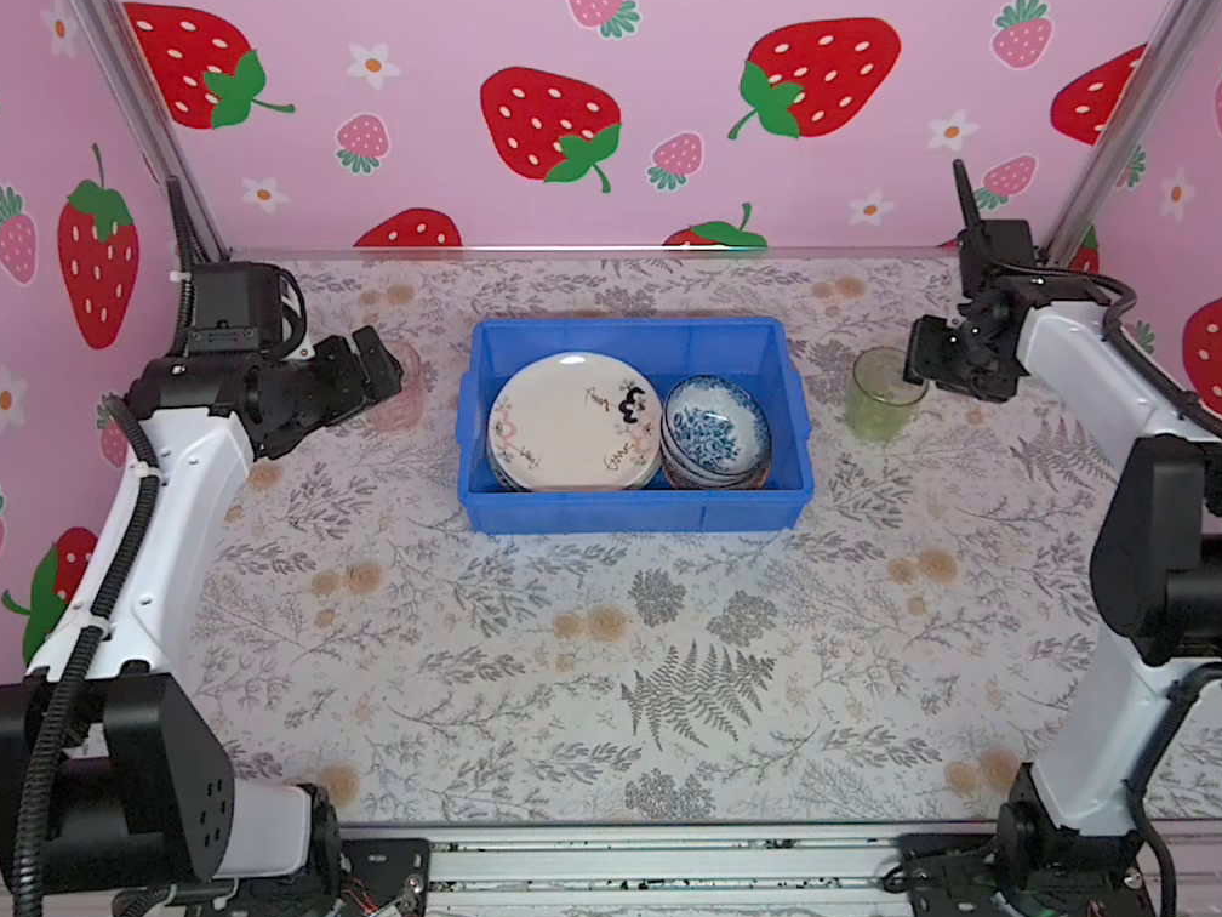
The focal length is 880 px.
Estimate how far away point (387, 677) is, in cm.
87.8
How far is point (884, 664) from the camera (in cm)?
88.1
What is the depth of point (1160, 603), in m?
0.520
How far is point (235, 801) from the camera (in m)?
0.489
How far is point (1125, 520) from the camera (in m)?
0.540
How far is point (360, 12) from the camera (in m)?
1.006
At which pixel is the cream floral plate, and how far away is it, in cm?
(561, 422), 102.2 cm
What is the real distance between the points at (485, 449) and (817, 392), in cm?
41.5
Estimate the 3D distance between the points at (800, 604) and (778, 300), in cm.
43.2
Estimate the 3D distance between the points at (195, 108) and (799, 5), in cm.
73.4
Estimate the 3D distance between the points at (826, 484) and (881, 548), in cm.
9.2
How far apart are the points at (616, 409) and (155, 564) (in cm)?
61.8
